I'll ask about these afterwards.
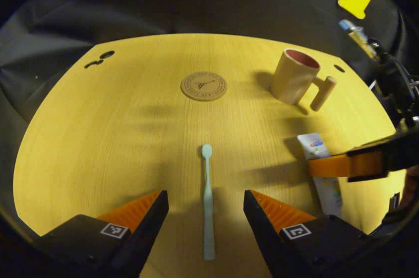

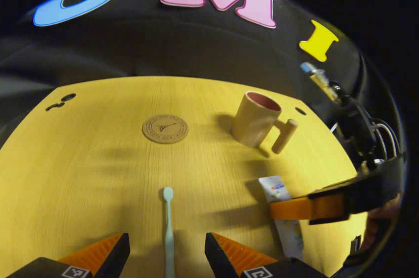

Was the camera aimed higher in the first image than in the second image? no
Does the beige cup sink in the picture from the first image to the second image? yes
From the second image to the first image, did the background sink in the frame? no
